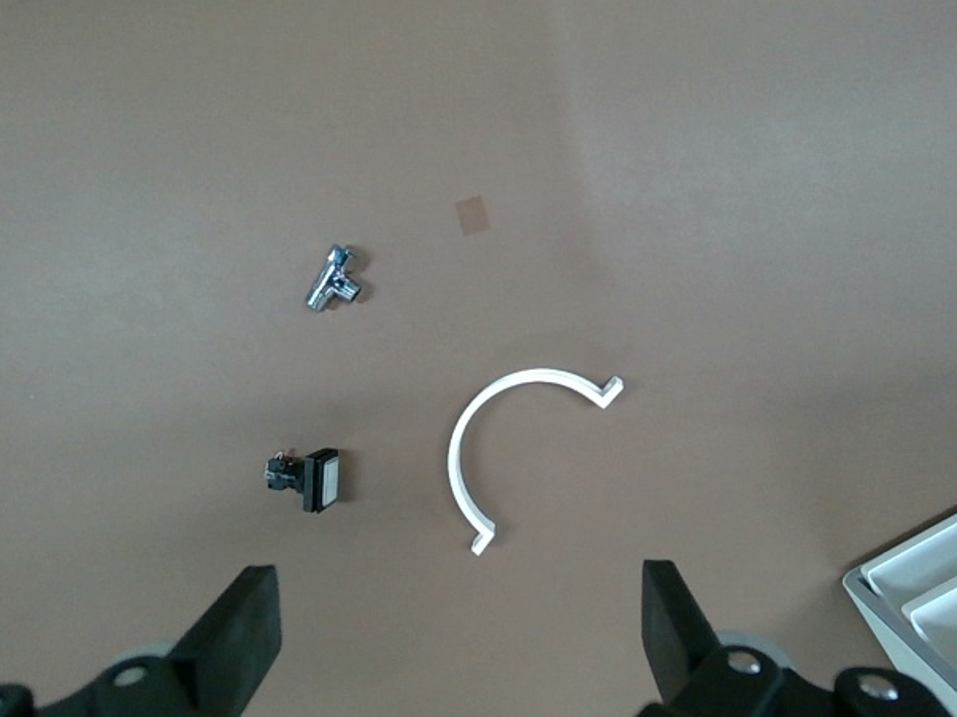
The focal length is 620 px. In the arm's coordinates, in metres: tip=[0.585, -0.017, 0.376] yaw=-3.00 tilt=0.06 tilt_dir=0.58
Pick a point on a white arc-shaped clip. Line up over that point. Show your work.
White arc-shaped clip: pixel (600, 395)
Spot straight below the gripper: (513, 365)
Error right in the image ≈ 0.074 m
Error up in the image ≈ -0.024 m
Image right, in the arm's axes = (cos(yaw), sin(yaw)) = (cos(-3.00), sin(-3.00)) = (-0.990, -0.141)
Image up, in the arm's axes = (-sin(yaw), cos(yaw)) = (0.141, -0.990)
Move = error right × image right + error up × image up = 0.074 × (-0.990, -0.141) + (-0.024) × (0.141, -0.990) = (-0.077, 0.013) m
Target = tip + move = (0.585, -0.017) + (-0.077, 0.013) = (0.508, -0.004) m
Distance to move = √((-0.077)² + 0.013²) = 0.078 m
Lined up to begin with (within 0.02 m)? 0.078 ≥ 0.02, so no
